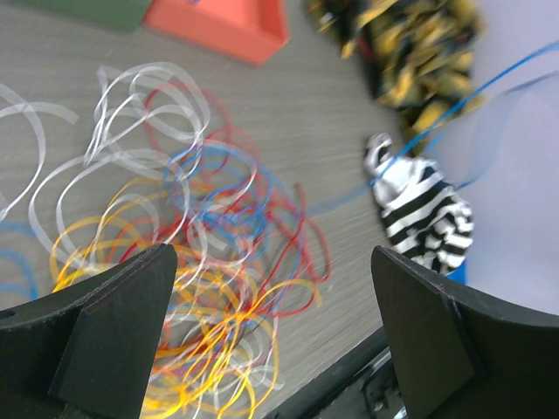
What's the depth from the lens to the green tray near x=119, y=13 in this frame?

352mm

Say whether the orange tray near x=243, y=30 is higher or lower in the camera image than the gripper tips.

higher

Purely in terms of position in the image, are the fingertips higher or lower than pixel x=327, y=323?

higher

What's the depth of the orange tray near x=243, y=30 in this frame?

421mm

